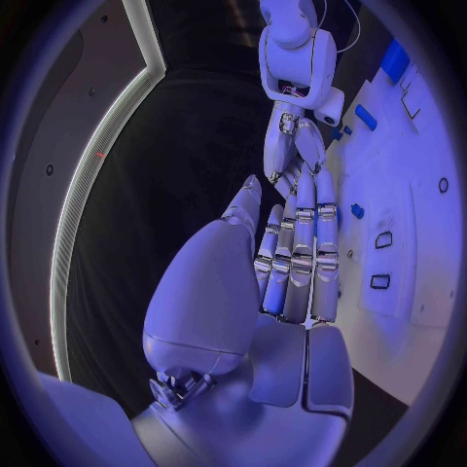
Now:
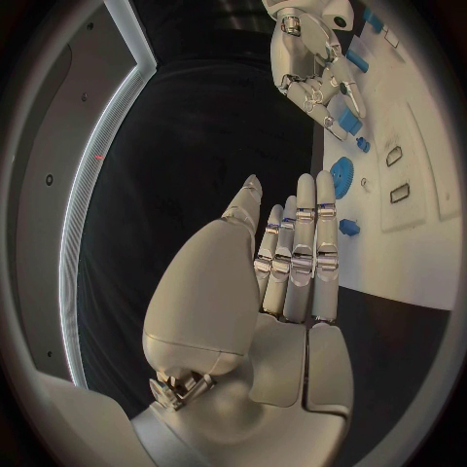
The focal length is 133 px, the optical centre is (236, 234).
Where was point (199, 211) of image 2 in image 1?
[195, 227]
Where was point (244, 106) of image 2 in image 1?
[248, 125]
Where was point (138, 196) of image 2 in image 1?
[136, 201]
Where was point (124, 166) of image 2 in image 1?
[124, 168]
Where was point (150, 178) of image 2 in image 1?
[149, 185]
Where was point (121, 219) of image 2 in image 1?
[117, 221]
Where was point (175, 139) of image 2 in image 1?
[177, 149]
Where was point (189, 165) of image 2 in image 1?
[188, 179]
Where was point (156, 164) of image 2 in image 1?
[156, 172]
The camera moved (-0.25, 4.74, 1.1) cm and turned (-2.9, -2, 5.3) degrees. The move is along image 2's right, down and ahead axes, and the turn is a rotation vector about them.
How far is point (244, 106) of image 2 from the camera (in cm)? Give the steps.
In image 1: (248, 125)
Lens distortion: too large to triangulate
Depth ≈ 62.5 cm
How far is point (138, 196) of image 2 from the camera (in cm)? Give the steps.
In image 1: (136, 201)
Lens distortion: too large to triangulate
Depth ≈ 65.7 cm
